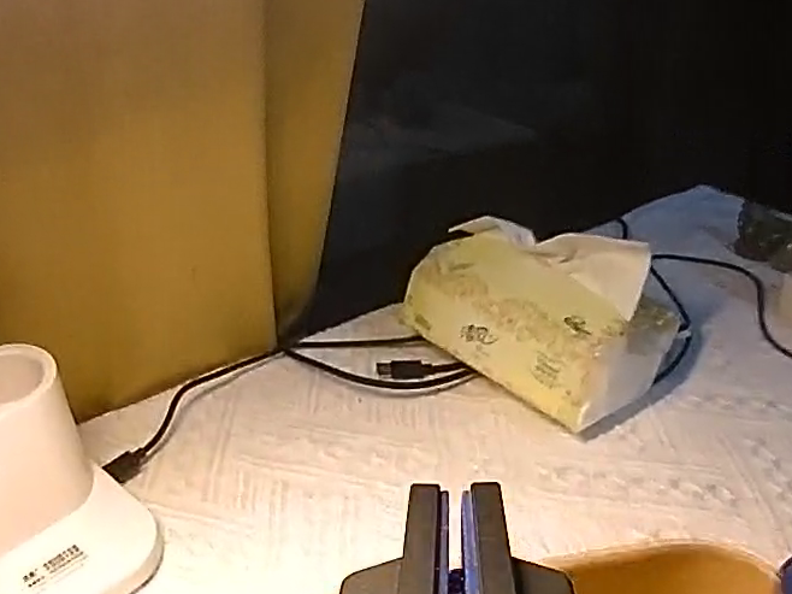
Splitting the image down the middle, would the right piece hold more or less of the white desk lamp than the left piece?
less
If this photo were rotated 180 degrees, would the tissue pack end up left of centre?
yes
In the camera image, the white desk lamp is present on which side of the tissue pack: left or right?
left
Ranked by vertical place in the image, with rank 1 nearest the top edge, which of the tissue pack or the white desk lamp has the lower-numbered rank?
the tissue pack
